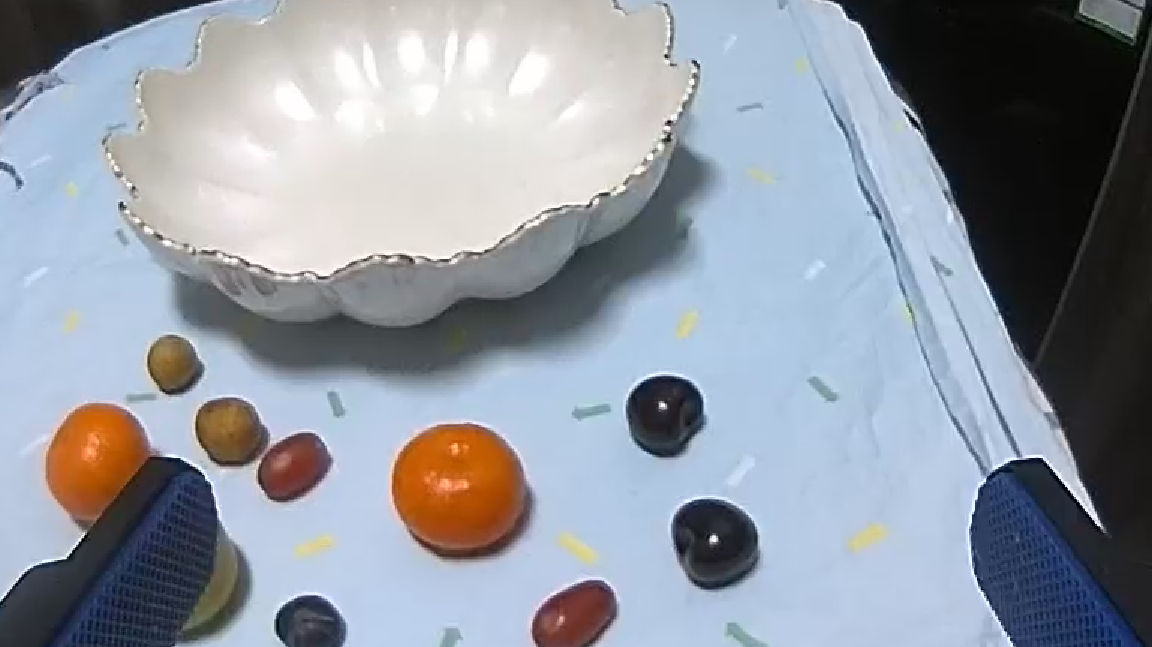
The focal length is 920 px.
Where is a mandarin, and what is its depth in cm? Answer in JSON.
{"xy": [460, 491], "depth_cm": 28.8}
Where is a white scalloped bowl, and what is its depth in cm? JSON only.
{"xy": [402, 147], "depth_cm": 49.7}
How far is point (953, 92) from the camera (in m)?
0.616
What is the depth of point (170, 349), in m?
0.361
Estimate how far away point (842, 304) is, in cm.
38.5
